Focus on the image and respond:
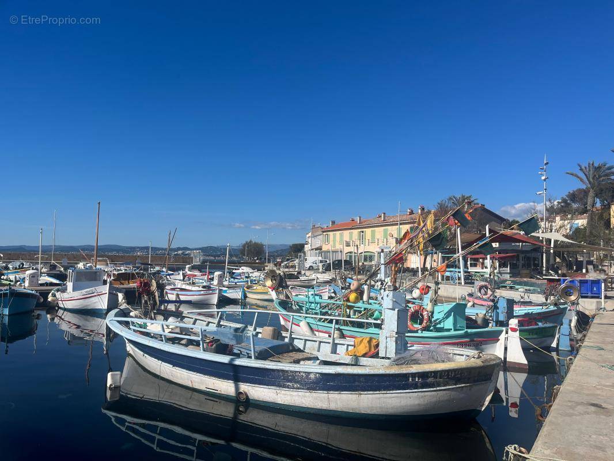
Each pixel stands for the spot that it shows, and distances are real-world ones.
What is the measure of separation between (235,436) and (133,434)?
2.13 m

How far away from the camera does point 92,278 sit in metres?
28.2

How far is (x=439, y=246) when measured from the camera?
59.3 feet

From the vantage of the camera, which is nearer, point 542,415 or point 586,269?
point 542,415

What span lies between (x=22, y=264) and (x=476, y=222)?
5356cm

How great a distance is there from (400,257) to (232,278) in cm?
2864

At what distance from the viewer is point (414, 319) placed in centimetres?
1447

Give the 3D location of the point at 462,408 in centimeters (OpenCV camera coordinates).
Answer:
(312, 357, 867)

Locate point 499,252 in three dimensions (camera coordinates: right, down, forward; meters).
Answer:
(18.23, 2.04, 41.00)

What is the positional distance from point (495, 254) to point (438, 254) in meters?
18.2

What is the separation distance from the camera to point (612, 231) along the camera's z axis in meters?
31.4

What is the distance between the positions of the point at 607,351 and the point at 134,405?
12811mm

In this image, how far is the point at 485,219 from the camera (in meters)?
50.0

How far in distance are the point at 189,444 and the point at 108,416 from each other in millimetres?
2504

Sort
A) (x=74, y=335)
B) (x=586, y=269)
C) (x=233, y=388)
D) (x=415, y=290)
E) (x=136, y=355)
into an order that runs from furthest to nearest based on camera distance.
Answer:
(x=586, y=269) > (x=74, y=335) > (x=415, y=290) > (x=136, y=355) > (x=233, y=388)

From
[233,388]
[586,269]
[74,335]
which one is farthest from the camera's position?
[586,269]

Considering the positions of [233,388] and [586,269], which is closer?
[233,388]

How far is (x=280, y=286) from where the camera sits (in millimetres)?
22438

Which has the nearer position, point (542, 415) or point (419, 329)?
point (542, 415)

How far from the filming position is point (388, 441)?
28.0 feet

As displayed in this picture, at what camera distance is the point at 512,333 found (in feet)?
45.2

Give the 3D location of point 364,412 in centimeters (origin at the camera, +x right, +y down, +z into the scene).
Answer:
(118, 372, 885)

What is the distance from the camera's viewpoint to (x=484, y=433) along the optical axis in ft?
29.9
